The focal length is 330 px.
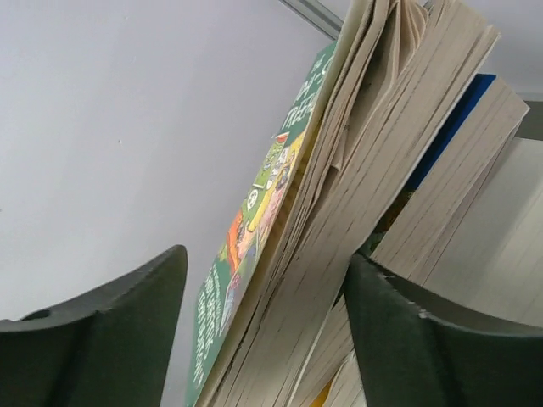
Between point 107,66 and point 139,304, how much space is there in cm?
57.6

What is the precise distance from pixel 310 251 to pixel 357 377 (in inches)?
3.24

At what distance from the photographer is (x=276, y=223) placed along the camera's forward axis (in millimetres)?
126

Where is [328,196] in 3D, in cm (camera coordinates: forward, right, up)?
(11.9, 2.0, 0.4)

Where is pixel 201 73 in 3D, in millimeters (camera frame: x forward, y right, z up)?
(602, -127, 242)

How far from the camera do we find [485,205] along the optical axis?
0.149m

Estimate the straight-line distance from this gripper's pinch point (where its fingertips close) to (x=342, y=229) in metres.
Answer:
0.041

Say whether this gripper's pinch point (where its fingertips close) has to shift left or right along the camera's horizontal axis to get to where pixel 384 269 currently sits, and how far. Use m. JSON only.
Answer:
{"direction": "right", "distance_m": 0.042}

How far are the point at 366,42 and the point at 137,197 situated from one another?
60.5 cm

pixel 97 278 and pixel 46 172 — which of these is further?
pixel 97 278

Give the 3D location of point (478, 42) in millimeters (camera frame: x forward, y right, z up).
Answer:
(116, 73, 58)

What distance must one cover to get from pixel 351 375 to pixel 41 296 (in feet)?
2.266

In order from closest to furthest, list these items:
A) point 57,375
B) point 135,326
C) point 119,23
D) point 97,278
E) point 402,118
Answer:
point 57,375
point 135,326
point 402,118
point 119,23
point 97,278

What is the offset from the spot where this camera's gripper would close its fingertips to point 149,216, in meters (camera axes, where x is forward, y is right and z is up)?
(0.511, -0.238, 0.000)

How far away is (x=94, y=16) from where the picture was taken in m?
0.520

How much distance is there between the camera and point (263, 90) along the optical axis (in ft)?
2.129

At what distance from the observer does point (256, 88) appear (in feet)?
2.111

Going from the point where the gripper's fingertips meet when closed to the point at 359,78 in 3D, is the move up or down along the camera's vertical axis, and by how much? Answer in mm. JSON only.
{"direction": "up", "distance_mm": 64}

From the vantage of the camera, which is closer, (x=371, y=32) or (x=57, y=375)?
(x=57, y=375)

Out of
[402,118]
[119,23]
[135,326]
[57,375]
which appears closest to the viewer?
[57,375]

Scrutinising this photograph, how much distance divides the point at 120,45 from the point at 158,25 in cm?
7.2

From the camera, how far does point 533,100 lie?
511 millimetres

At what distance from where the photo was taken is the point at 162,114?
0.604 meters

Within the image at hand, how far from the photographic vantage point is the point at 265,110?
66.4 centimetres

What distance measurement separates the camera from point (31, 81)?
0.521m

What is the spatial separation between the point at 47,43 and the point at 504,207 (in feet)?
2.084

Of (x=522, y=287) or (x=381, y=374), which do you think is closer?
(x=381, y=374)
